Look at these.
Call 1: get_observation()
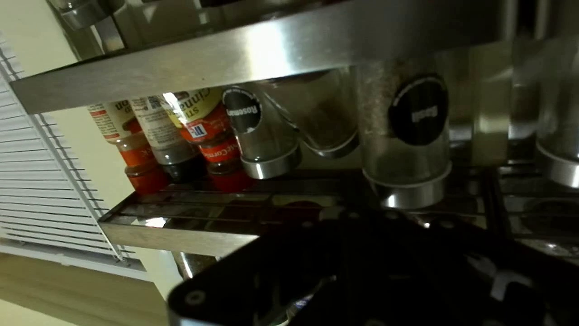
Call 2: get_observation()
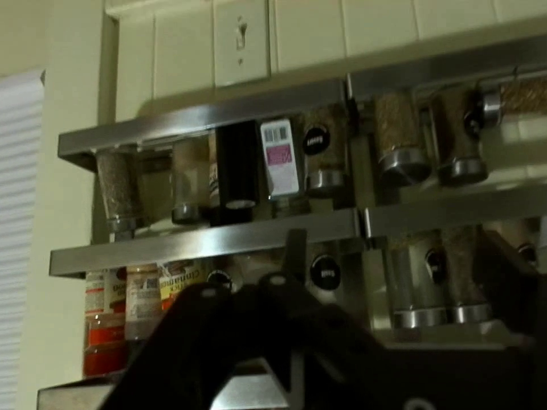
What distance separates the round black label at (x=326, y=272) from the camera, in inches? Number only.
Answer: 13.5
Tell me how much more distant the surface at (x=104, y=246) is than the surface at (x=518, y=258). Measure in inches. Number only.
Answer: 11.2
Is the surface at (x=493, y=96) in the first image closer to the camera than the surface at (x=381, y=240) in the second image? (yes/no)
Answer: yes
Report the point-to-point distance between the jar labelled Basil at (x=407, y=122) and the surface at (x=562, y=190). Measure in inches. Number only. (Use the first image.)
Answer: 5.0
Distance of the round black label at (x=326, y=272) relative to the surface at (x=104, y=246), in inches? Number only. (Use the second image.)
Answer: 8.5
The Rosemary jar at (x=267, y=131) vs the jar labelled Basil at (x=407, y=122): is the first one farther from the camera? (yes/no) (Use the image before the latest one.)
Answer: yes
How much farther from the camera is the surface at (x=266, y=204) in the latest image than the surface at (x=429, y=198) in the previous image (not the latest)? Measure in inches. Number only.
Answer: 10.7
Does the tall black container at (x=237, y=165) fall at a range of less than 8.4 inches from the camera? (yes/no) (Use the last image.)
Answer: no
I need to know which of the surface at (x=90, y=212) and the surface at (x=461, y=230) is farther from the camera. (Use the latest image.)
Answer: surface at (x=90, y=212)
